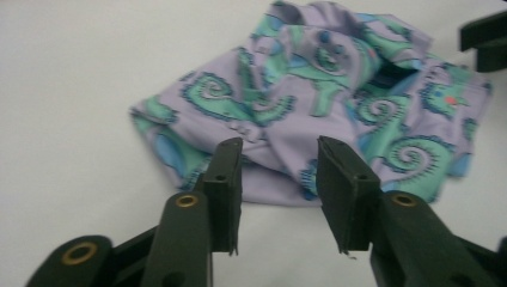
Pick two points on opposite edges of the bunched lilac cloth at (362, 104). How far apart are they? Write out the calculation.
Actual size ≈ 28.3 cm
Endpoints: (138, 104), (486, 104)
Size in the image = 486 - 138 = 348 px
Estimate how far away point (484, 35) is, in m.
0.229
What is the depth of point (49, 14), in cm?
27.8
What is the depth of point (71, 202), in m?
0.155
